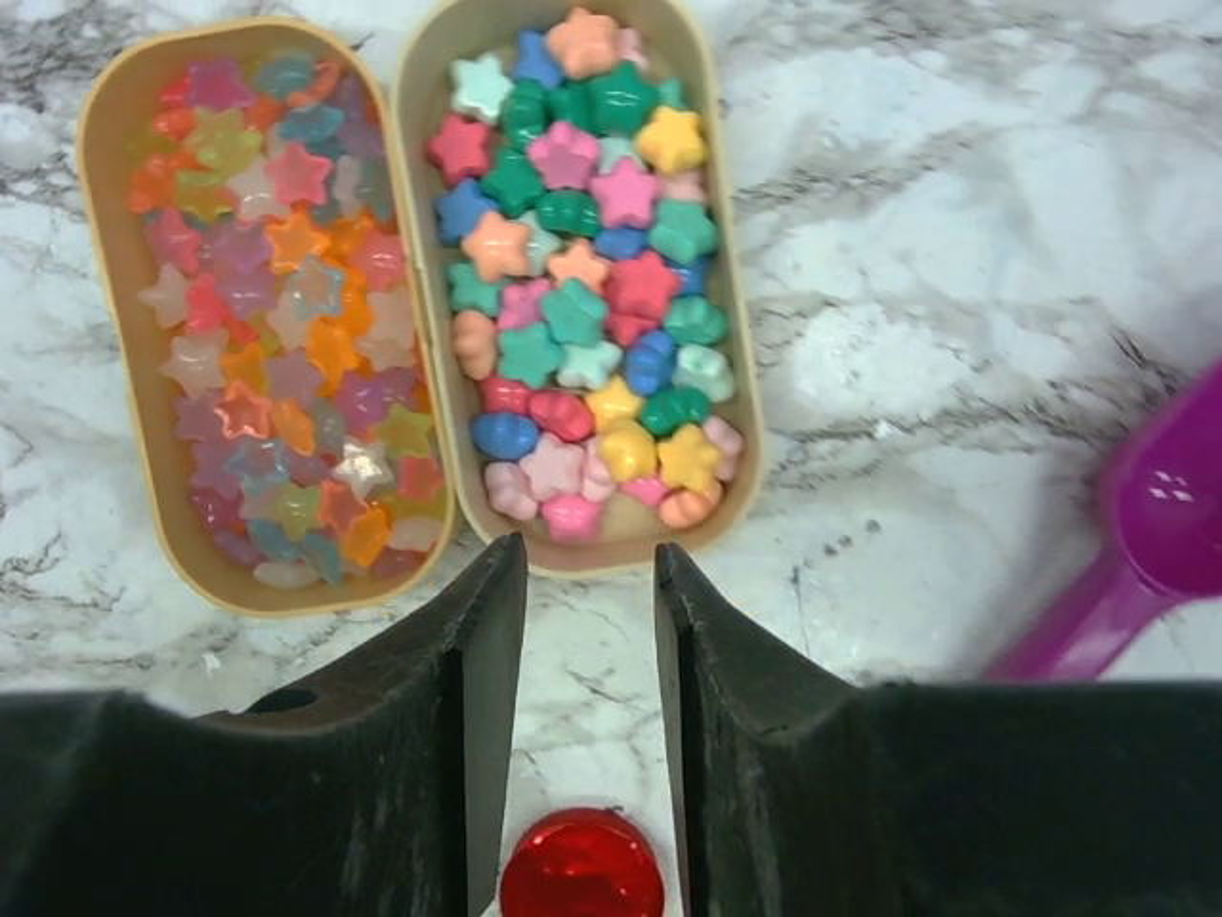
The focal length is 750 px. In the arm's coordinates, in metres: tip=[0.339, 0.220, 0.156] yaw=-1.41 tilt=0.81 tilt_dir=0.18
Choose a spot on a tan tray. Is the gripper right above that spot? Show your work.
Tan tray: at (482, 37)
Going straight down, the gripper lands at: (607, 500)
Error right in the picture ≈ -0.039 m
Error up in the picture ≈ 0.157 m
Picture right, in the arm's axes = (cos(yaw), sin(yaw)) = (cos(-1.41), sin(-1.41)) = (0.160, -0.987)
Picture up, in the arm's axes = (-sin(yaw), cos(yaw)) = (0.987, 0.160)
Move = error right * picture right + error up * picture up = -0.039 * (0.160, -0.987) + 0.157 * (0.987, 0.160) = (0.149, 0.064) m
Goal = tip + move = (0.339, 0.220) + (0.149, 0.064) = (0.488, 0.284) m
Length of the move = sqrt(0.149^2 + 0.064^2) = 0.162 m
Lined up (within 0.02 m)? 0.162 >= 0.02, so no
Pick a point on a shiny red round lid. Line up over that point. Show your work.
Shiny red round lid: at (583, 864)
Going straight down, the gripper lands at: (607, 500)
Error right in the picture ≈ -0.012 m
Error up in the picture ≈ -0.148 m
Picture right, in the arm's axes = (cos(yaw), sin(yaw)) = (cos(-1.41), sin(-1.41)) = (0.160, -0.987)
Picture up, in the arm's axes = (-sin(yaw), cos(yaw)) = (0.987, 0.160)
Move = error right * picture right + error up * picture up = -0.012 * (0.160, -0.987) + (-0.148) * (0.987, 0.160) = (-0.148, -0.012) m
Goal = tip + move = (0.339, 0.220) + (-0.148, -0.012) = (0.191, 0.208) m
Length of the move = sqrt((-0.148)^2 + (-0.012)^2) = 0.148 m
Lined up to begin with (within 0.02 m)? 0.148 >= 0.02, so no
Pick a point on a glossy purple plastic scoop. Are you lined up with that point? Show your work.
Glossy purple plastic scoop: at (1159, 488)
Going straight down, the gripper lands at: (607, 500)
Error right in the picture ≈ 0.199 m
Error up in the picture ≈ 0.002 m
Picture right, in the arm's axes = (cos(yaw), sin(yaw)) = (cos(-1.41), sin(-1.41)) = (0.160, -0.987)
Picture up, in the arm's axes = (-sin(yaw), cos(yaw)) = (0.987, 0.160)
Move = error right * picture right + error up * picture up = 0.199 * (0.160, -0.987) + 0.002 * (0.987, 0.160) = (0.034, -0.196) m
Goal = tip + move = (0.339, 0.220) + (0.034, -0.196) = (0.373, 0.024) m
Length of the move = sqrt(0.034^2 + (-0.196)^2) = 0.199 m
Lined up (within 0.02 m)? 0.199 >= 0.02, so no
